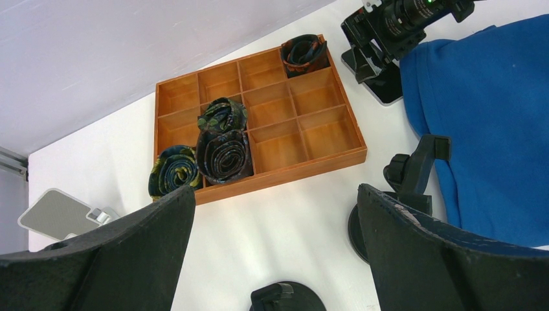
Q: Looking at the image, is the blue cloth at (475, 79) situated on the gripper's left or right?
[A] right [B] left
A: A
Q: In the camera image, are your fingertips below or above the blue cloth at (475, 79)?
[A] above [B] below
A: B
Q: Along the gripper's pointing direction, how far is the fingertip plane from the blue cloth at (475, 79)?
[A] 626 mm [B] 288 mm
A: B
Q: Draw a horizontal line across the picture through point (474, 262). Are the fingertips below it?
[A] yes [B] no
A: B
